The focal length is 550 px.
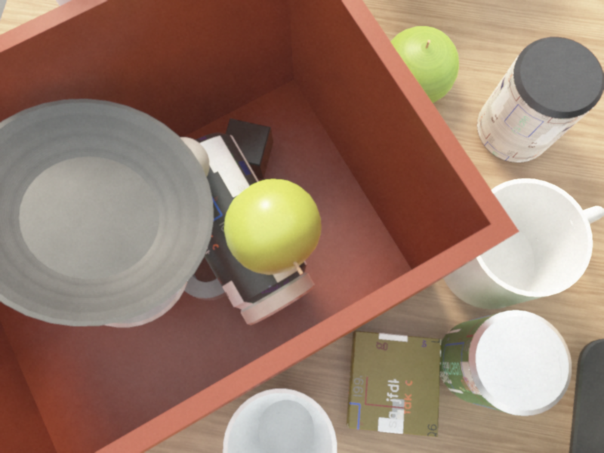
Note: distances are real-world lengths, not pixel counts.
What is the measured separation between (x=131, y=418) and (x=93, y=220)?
8.30 inches

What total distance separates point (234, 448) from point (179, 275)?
0.451 ft

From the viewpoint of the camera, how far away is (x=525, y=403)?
0.391 metres

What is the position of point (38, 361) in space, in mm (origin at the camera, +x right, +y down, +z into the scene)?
(-241, 123, 507)

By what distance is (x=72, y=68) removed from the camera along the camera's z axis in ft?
1.259

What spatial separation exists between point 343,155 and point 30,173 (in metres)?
0.279

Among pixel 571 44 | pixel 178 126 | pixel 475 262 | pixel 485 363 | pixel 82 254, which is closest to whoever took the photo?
pixel 82 254

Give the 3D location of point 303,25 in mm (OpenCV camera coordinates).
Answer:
(2, -161, 442)

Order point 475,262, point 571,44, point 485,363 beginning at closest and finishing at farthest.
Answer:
1. point 485,363
2. point 475,262
3. point 571,44

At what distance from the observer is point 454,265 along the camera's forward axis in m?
0.304

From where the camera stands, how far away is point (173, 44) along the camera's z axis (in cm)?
41.8

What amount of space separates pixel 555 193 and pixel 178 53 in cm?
31.4

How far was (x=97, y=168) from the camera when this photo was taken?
0.392 metres

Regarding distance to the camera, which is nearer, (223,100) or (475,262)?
(475,262)

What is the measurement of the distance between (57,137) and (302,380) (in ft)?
0.947

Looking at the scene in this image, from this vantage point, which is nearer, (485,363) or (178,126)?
(485,363)

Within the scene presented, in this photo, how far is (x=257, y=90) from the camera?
550 mm

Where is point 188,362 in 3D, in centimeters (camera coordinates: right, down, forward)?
(-10.4, 12.4, 50.5)

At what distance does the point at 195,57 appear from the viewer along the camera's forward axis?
44.8cm

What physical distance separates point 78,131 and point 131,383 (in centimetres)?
23.7

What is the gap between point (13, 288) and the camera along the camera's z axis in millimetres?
333

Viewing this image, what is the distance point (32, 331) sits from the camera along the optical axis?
1.684ft
